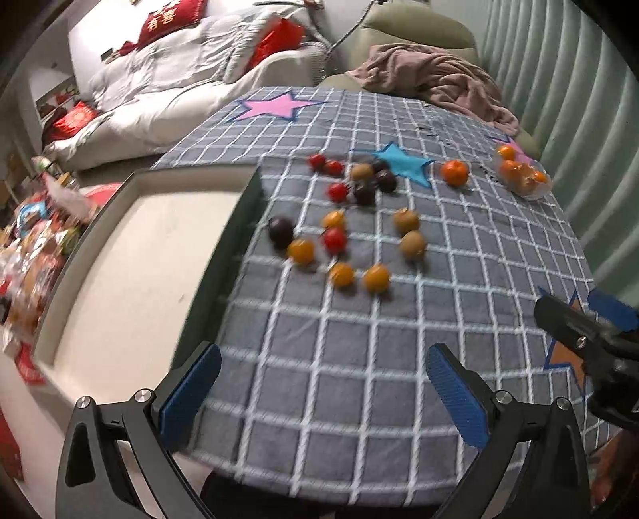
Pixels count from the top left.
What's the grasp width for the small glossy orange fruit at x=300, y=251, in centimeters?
2.3 cm
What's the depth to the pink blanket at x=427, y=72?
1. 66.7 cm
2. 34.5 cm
1
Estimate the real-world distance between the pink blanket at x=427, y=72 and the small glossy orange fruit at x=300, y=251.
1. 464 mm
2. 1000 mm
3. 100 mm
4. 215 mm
2
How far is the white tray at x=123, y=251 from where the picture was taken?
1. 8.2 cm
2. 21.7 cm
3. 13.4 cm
2
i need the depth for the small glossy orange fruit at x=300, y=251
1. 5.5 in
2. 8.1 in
2
